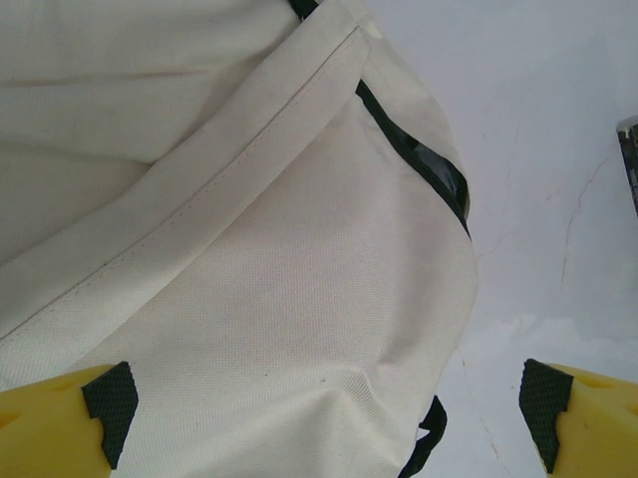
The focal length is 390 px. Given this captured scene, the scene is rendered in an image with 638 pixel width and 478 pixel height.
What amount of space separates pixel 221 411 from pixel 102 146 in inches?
5.02

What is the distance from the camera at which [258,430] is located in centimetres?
18.3

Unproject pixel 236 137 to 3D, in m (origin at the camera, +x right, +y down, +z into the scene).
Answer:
(-0.037, -0.044, 0.173)

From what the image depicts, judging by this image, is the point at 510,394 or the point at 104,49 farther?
the point at 510,394

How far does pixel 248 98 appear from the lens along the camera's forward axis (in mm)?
175

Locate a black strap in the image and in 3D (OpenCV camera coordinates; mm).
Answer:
(414, 160), at (61, -49, 253)

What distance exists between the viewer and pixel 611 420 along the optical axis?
0.065 metres

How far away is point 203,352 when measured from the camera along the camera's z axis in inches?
6.49

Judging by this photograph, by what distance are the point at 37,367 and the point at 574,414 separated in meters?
0.170

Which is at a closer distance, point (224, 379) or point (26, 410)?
point (26, 410)

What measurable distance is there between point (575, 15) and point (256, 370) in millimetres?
420

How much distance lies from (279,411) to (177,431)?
0.045 m

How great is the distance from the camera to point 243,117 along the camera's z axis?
174 millimetres

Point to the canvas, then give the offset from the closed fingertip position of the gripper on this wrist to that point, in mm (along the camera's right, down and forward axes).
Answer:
[250,278], offset (-32, -16, 80)

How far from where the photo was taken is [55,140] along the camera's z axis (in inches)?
6.60

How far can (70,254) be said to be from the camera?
0.495 feet

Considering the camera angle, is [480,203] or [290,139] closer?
[290,139]

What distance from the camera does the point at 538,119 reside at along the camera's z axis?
33.5cm

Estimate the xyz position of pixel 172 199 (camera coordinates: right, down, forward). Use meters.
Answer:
(-0.062, -0.016, 0.164)
